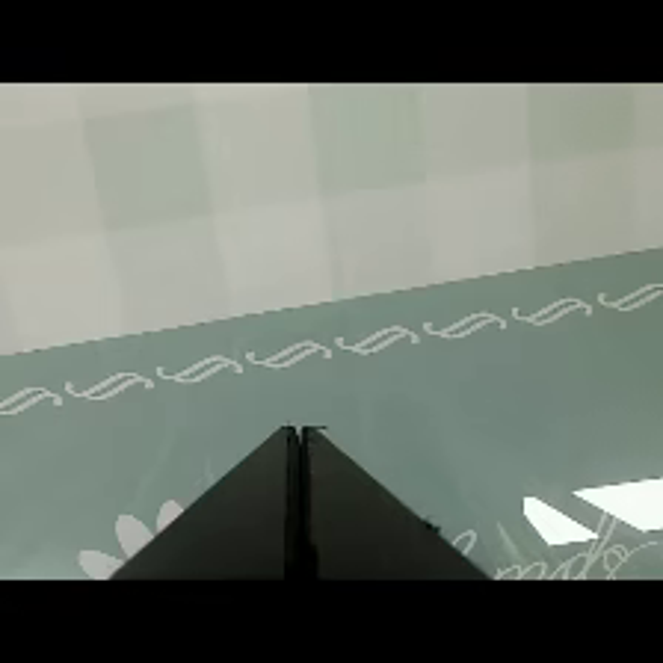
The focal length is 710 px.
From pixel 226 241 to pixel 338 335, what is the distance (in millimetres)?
57

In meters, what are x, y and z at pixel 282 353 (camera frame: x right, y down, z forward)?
(-0.010, 0.004, 0.280)

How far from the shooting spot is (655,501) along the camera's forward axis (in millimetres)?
313

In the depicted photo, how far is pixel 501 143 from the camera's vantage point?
0.263m

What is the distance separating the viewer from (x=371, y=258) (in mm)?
272

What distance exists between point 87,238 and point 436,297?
13.4 centimetres

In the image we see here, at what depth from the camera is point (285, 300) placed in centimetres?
27.4

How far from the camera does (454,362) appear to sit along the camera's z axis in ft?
0.942

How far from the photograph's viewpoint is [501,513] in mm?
308

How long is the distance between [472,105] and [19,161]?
16.3 cm

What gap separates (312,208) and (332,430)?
0.297 feet

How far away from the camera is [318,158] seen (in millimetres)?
258

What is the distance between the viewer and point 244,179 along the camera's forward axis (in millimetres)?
258

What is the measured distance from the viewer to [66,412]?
279 mm

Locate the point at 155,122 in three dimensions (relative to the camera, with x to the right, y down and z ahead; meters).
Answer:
(-0.054, -0.077, 0.250)

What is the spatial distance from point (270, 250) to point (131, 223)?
0.052 meters

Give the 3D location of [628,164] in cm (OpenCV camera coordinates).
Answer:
(12.2, -6.8, 27.0)

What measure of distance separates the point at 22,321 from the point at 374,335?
134 millimetres
